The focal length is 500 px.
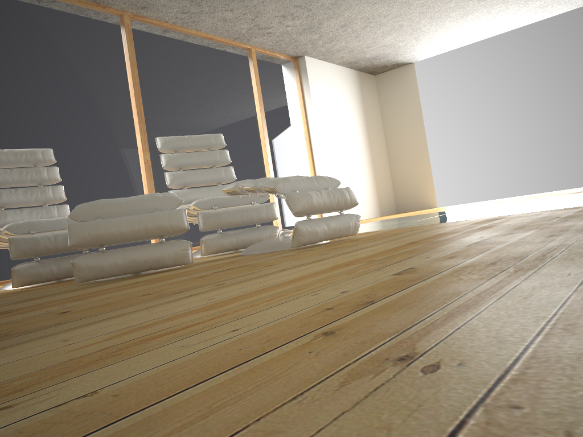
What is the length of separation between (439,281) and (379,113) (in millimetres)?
8119

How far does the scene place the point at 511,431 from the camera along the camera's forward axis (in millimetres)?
323

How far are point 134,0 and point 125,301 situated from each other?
415 centimetres

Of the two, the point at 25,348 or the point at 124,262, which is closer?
the point at 25,348

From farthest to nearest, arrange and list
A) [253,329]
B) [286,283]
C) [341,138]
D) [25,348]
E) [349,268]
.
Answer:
1. [341,138]
2. [349,268]
3. [286,283]
4. [25,348]
5. [253,329]

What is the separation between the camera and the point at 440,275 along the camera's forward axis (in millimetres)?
1016

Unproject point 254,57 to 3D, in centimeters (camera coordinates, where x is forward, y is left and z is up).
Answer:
(650, 47, 188)

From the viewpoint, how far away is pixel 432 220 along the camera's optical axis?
12.1ft

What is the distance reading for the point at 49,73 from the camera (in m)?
4.31

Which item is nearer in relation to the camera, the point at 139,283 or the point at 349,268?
the point at 349,268

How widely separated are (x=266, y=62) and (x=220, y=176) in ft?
10.5

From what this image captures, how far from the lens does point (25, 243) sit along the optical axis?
284 centimetres

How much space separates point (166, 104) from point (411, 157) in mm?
4684

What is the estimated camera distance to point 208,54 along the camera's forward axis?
5.87 m

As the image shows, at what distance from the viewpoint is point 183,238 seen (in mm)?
5194

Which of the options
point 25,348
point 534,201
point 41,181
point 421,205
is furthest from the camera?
point 421,205

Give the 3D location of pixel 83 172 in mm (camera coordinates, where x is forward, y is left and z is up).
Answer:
(4424, 1824, 274)

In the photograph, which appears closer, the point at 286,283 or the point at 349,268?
the point at 286,283

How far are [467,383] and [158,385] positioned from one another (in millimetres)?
321

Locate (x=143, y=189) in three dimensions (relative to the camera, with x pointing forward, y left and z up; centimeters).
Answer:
(489, 143, 13)

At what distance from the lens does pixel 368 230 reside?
11.9 ft

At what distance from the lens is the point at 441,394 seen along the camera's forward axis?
403mm

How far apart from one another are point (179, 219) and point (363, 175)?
5.79 metres
